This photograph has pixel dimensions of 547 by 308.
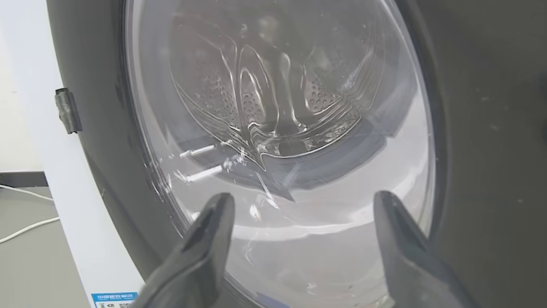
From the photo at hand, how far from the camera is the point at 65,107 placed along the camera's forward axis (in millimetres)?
401

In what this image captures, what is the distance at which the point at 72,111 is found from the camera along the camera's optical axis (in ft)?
1.314

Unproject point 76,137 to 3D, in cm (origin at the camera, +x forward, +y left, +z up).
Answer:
(44.8, 23.4, 1.9)

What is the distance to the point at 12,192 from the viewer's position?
3.698 feet

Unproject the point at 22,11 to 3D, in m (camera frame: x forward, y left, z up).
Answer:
(0.391, 0.255, 0.145)

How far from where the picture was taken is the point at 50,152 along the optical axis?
461 mm

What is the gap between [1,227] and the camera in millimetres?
978

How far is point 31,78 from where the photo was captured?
1.379 feet

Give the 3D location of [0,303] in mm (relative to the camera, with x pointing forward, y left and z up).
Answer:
(743, 558, -305)

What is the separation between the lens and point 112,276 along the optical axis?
0.553 m

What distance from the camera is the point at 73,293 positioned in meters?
0.763

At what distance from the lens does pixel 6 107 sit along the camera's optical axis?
3.396ft
